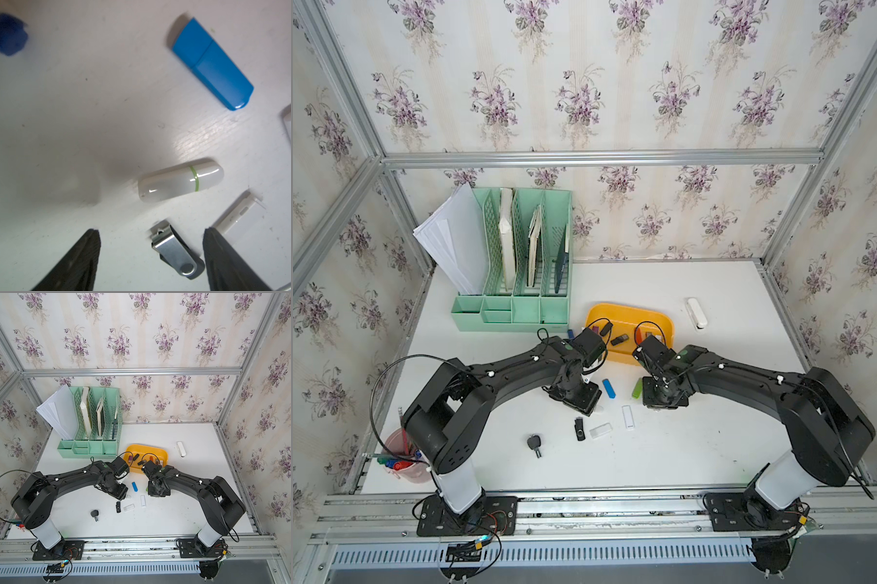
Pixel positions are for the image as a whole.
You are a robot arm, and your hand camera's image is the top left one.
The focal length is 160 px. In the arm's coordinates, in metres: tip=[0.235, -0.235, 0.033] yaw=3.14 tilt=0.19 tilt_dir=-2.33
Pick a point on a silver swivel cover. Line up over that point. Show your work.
Silver swivel cover: pixel (177, 254)
Going straight down, the gripper lands at: (149, 205)
Error right in the picture: about 0.021 m
Error up in the picture: about -0.038 m
Picture right, in the arm's axes = (cos(yaw), sin(yaw)) = (cos(3.14), sin(3.14)) = (-1.000, 0.002)
Picture up, in the arm's axes = (-sin(yaw), cos(yaw)) = (-0.002, -1.000)
Move = error right * picture right + error up * picture up = 0.021 * (-1.000, 0.002) + (-0.038) * (-0.002, -1.000) = (-0.021, 0.038) m
Target = tip + move = (0.235, -0.235) + (-0.021, 0.038) = (0.214, -0.197) m
Length of the move = sqrt((-0.021)^2 + 0.038^2) = 0.043 m
Lined up to begin with (within 0.02 m)? 0.043 >= 0.02, so no
